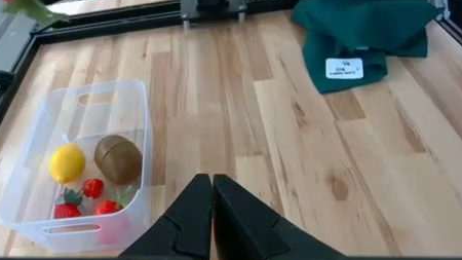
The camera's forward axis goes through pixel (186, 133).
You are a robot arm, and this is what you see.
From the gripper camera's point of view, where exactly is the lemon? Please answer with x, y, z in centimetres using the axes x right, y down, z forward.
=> -15.1, 3.3, 42.5
